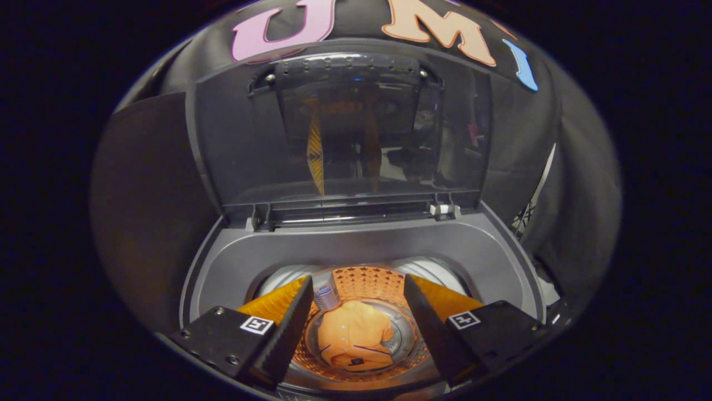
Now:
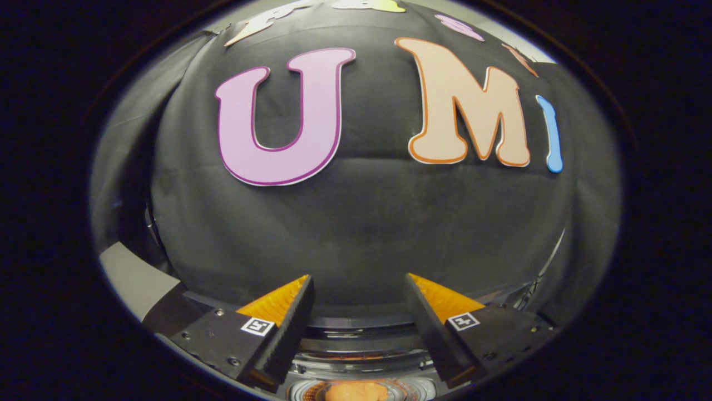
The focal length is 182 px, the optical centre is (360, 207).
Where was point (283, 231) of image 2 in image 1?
hidden
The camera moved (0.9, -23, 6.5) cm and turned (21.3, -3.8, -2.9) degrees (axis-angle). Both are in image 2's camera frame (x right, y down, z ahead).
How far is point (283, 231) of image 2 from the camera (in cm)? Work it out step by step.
In image 1: hidden, so can't triangulate
Depth by eye ≈ 32.5 cm
